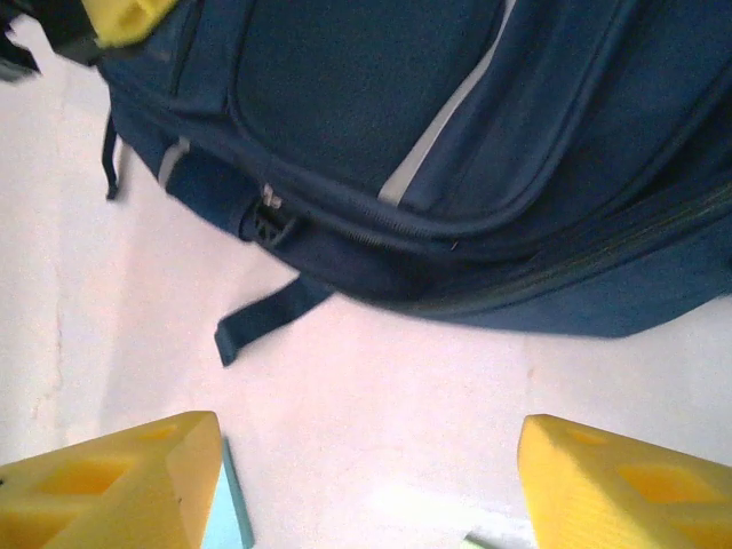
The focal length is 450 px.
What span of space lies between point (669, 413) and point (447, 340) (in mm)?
104

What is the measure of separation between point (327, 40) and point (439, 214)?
9.8 centimetres

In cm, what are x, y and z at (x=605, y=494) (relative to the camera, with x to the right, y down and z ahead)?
(3.4, 3.1, 6.2)

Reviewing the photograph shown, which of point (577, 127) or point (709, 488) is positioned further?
point (577, 127)

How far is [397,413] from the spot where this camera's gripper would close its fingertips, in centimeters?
17.1

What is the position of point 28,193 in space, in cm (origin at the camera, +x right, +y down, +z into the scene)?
(-38.8, -9.3, 51.4)

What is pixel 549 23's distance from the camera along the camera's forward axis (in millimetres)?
160

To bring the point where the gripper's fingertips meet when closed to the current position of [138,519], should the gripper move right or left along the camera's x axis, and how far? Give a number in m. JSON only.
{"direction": "left", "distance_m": 0.033}

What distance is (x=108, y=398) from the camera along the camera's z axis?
40.9 cm

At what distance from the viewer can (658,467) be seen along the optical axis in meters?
0.07

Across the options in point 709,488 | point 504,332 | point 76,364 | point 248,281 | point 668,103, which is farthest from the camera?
point 76,364

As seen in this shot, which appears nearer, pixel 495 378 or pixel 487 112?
pixel 487 112

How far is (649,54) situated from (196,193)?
9.52 inches

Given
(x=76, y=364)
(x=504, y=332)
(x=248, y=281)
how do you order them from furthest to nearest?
1. (x=76, y=364)
2. (x=248, y=281)
3. (x=504, y=332)

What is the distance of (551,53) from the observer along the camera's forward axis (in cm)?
16.0

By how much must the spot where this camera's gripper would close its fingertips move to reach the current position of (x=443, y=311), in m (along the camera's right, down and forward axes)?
(0.032, -0.018, 0.095)

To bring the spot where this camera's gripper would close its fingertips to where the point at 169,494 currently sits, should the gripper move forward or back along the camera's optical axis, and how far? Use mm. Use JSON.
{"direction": "back", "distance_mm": 22}

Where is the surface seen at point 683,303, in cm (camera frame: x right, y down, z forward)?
(11.7, 1.1, 16.3)

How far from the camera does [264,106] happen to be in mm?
219

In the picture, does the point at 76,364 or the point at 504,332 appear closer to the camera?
the point at 504,332

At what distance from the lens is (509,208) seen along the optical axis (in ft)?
0.56

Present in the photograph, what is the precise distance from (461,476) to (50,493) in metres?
0.21

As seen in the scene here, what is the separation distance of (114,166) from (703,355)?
467 millimetres

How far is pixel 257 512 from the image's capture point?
309 mm

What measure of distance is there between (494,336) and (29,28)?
645 mm

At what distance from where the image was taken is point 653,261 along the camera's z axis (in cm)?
14.7

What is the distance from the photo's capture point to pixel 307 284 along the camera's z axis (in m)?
0.29
